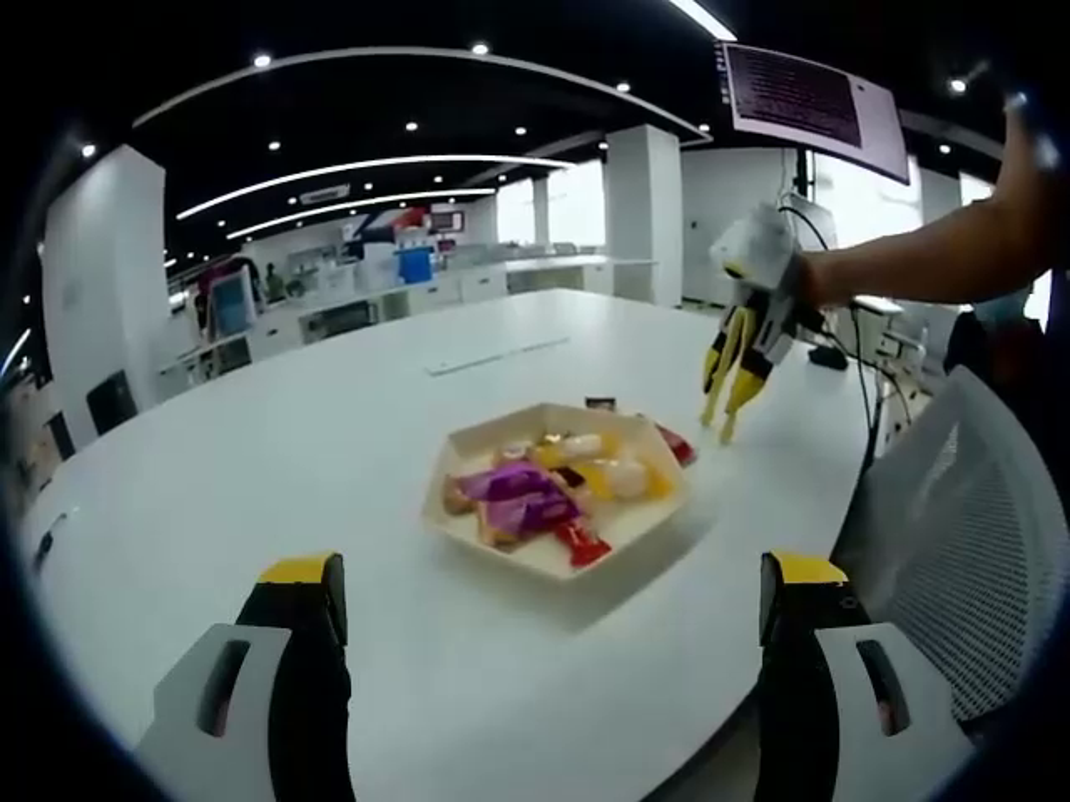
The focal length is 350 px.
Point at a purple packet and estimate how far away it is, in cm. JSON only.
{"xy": [514, 480], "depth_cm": 27.8}
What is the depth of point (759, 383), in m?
0.30
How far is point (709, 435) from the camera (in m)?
0.36
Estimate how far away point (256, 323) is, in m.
1.62
